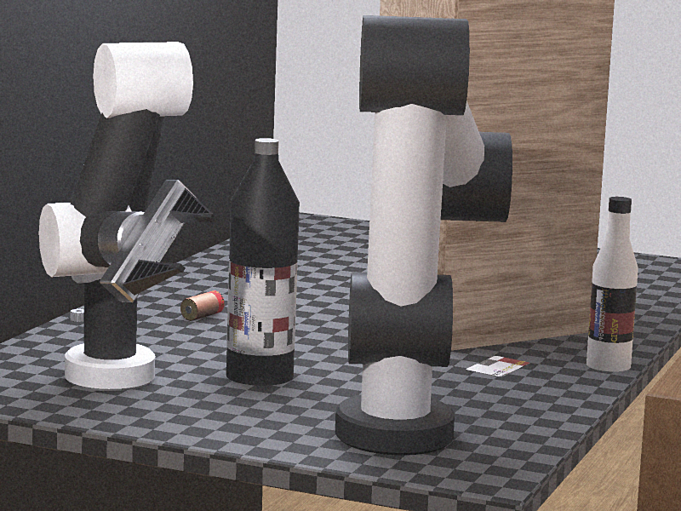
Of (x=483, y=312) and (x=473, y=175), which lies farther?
(x=483, y=312)

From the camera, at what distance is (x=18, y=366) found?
2.616 meters

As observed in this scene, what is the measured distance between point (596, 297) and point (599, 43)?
14.35 inches

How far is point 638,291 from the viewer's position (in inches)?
123.77

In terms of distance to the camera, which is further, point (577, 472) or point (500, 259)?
point (577, 472)

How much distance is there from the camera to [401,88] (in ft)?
7.249

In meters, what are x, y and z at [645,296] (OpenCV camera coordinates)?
(0.473, 0.064, 3.113)

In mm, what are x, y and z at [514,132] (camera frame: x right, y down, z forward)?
(238, -168, 2747)

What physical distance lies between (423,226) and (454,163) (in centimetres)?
10.4

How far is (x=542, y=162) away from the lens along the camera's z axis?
9.131 feet

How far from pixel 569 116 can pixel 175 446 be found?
0.804m

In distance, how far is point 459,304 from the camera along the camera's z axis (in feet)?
9.059

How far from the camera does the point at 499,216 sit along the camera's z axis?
2.406 m

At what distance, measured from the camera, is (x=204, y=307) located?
2.869m

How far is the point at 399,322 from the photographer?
2.307 metres

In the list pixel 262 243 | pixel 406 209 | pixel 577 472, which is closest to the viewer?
pixel 406 209

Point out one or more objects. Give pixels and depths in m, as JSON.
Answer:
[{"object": "card", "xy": [498, 366], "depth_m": 2.700}]

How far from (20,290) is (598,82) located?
864mm
